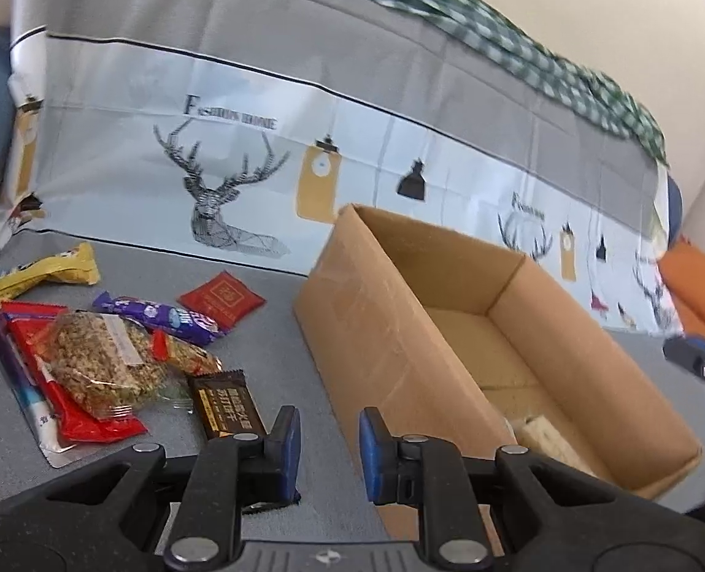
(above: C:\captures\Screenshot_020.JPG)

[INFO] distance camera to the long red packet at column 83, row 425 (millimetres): 240
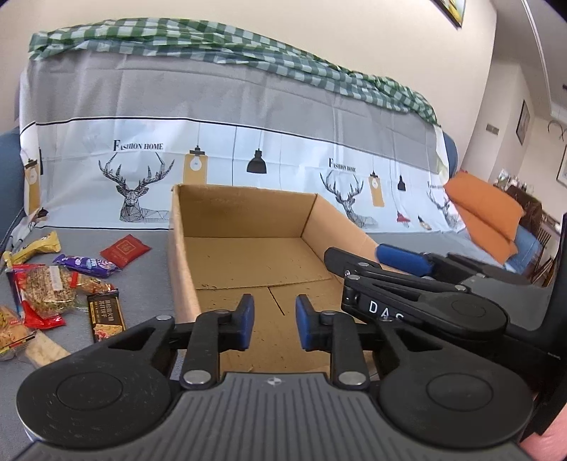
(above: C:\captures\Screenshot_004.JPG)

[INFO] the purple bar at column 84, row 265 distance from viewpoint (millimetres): 327
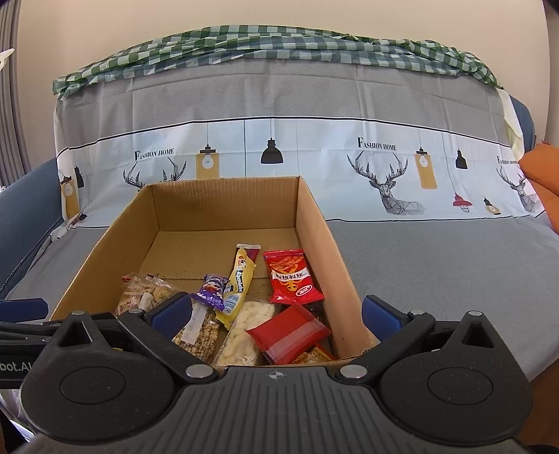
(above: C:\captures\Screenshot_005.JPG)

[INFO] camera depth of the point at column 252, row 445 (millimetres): 35
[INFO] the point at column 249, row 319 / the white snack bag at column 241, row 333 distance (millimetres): 21
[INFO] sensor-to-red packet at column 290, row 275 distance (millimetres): 357
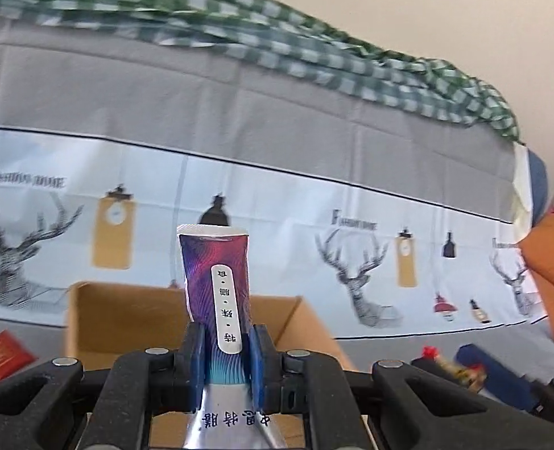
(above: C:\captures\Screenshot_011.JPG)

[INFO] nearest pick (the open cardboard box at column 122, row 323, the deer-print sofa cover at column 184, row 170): open cardboard box
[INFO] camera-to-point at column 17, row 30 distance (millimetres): 482
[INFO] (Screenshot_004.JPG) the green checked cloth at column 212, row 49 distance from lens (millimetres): 531
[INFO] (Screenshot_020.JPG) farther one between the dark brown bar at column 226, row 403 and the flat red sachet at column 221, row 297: flat red sachet
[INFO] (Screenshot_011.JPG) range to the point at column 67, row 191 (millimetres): 576
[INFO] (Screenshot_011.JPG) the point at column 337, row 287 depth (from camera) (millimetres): 800
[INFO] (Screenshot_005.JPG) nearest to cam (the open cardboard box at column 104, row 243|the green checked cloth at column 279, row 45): open cardboard box
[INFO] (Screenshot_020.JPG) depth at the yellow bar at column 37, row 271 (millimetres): 313
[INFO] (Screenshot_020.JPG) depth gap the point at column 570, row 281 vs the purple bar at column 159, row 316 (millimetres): 593
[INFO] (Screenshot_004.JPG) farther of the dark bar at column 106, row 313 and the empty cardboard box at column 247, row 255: empty cardboard box
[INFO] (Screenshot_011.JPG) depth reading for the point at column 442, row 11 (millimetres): 996
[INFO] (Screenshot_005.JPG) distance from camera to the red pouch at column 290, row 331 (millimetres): 252
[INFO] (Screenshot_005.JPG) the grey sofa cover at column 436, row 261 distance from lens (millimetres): 430
